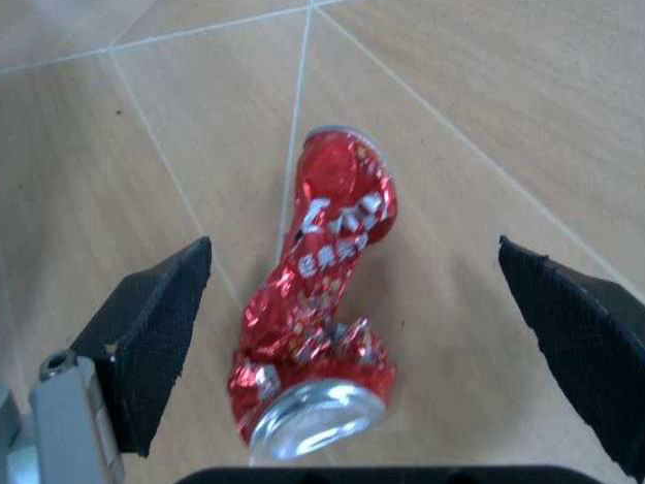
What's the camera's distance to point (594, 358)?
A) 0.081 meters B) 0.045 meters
A
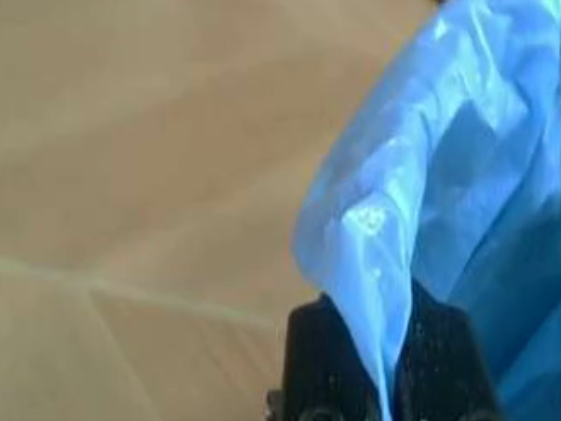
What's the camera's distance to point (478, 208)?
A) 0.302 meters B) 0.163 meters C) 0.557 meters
B
